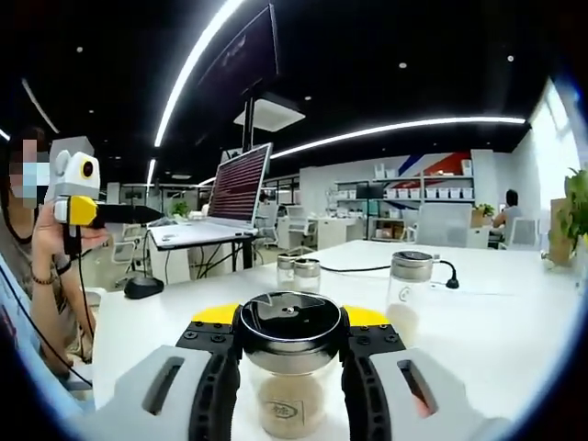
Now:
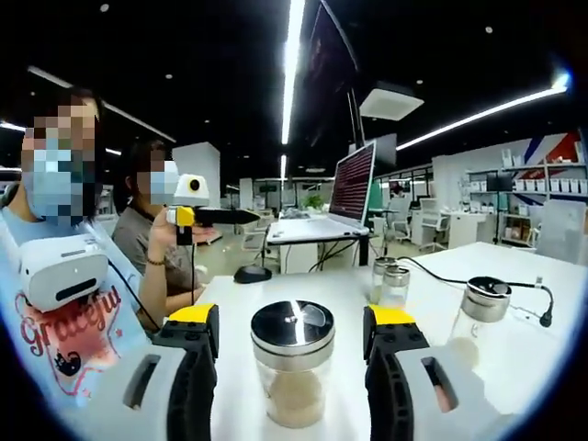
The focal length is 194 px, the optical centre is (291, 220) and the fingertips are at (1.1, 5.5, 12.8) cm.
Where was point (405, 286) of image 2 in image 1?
[317, 276]
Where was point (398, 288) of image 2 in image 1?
[311, 279]
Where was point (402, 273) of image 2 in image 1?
[314, 263]
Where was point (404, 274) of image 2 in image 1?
[315, 264]
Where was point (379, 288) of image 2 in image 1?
[290, 283]
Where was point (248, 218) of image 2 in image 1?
[150, 215]
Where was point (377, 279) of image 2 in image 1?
[284, 275]
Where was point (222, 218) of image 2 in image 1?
[118, 215]
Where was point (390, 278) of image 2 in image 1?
[302, 270]
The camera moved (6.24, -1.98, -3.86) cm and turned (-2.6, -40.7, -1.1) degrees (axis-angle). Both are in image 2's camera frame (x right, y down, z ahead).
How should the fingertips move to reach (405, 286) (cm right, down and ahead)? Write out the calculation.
Match in image 1: (317, 276)
Lens distortion: too large to triangulate
Depth by eye ~ 25.4 cm
Right of the camera ~ 17.8 cm
Down from the camera ~ 10.4 cm
Offset = (right, down, depth) - fingertips = (17.8, 10.4, 25.4) - (1.1, 5.5, 12.8) = (16.7, 4.9, 12.6) cm
Between the fingers? no
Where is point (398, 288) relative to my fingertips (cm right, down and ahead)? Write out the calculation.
Match in image 1: (311, 279)
Lens distortion: too large to triangulate
Depth by eye ~ 25.6 cm
Right of the camera ~ 16.5 cm
Down from the camera ~ 10.7 cm
Offset = (right, down, depth) - fingertips = (16.5, 10.7, 25.6) - (1.1, 5.5, 12.8) = (15.4, 5.2, 12.8) cm
Between the fingers? no
